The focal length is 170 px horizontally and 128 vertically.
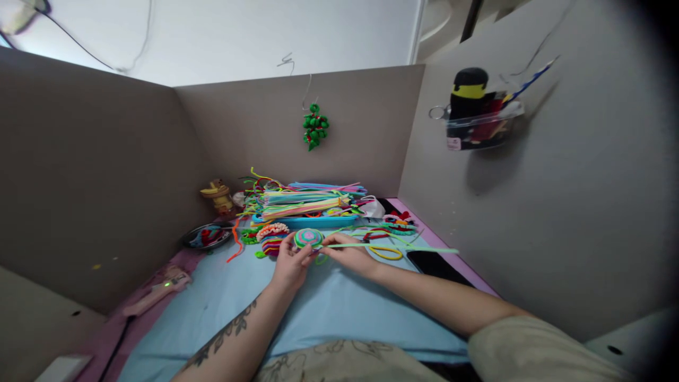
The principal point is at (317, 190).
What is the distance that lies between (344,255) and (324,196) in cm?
32.0

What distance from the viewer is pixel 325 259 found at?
17.16 inches

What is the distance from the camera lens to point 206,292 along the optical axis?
1.224 ft

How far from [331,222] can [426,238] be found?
289mm

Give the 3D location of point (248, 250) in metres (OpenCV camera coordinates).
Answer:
(-0.203, 0.234, 0.490)

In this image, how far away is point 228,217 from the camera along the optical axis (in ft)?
2.22

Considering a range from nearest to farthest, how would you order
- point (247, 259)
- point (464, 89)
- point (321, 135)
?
point (464, 89), point (247, 259), point (321, 135)

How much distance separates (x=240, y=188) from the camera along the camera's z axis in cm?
79.2

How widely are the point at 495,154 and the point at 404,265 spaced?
0.37 m

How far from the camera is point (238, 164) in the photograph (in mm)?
693

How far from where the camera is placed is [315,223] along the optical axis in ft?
1.79

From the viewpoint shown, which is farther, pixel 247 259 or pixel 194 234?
pixel 194 234

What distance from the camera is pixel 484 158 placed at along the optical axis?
0.33 metres

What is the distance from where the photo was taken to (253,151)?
0.68 meters

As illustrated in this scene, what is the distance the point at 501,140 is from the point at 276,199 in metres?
0.55

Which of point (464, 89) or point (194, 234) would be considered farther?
point (194, 234)

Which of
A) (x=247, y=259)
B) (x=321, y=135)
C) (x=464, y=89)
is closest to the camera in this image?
(x=464, y=89)

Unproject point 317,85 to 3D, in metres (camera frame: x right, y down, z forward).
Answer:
(-0.003, -0.454, 0.536)

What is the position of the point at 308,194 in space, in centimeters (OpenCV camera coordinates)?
(-3.4, 1.4, 60.4)

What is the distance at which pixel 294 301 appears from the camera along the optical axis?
33.9cm

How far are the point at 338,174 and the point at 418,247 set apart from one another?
511 mm

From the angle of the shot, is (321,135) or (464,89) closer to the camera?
(464,89)

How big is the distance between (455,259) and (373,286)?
23.4 cm
